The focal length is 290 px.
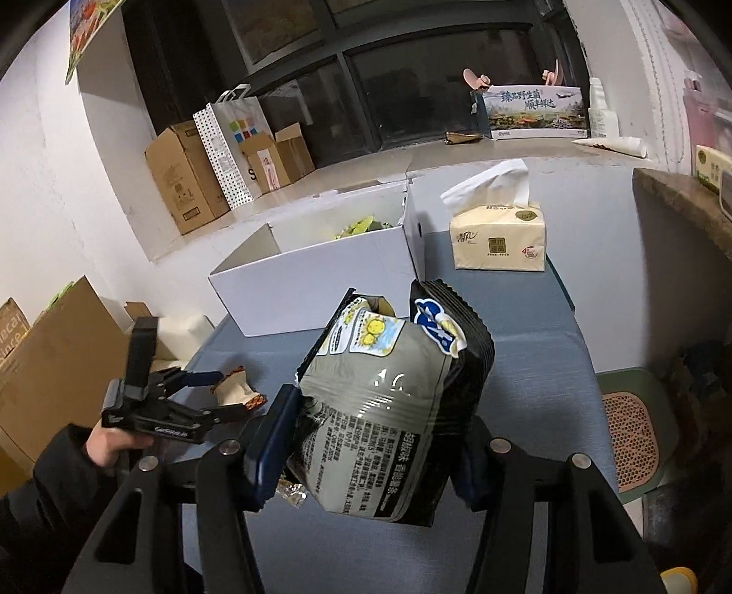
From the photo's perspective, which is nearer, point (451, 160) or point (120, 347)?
point (451, 160)

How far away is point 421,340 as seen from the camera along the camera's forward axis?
3.36 inches

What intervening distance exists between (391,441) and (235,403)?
286mm

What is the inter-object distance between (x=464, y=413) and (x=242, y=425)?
0.287 metres

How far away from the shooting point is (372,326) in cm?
9.2

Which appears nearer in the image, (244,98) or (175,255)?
(175,255)

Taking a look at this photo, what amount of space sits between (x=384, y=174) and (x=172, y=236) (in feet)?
2.866

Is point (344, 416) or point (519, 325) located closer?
point (344, 416)

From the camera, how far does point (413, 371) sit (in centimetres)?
8.0

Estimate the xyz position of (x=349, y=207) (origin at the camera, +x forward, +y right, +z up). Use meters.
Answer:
(0.496, -0.028, 0.158)

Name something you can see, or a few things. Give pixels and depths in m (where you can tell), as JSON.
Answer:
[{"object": "tissue pack", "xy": [499, 238], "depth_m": 0.352}, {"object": "grey bag", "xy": [391, 414], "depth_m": 0.076}, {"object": "dark window", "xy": [415, 76]}, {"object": "blue-clothed table", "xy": [532, 367], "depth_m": 0.242}, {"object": "shopping bag", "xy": [234, 137], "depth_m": 0.817}]

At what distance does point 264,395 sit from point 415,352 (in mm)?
286

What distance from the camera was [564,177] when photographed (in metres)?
0.405

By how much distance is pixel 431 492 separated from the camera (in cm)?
7.4

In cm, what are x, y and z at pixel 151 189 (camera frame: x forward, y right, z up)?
(81.5, -80.4, 42.5)

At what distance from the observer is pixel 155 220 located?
0.848m

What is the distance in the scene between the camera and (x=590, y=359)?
0.735 feet

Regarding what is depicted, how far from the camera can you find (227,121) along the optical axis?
77.8 cm
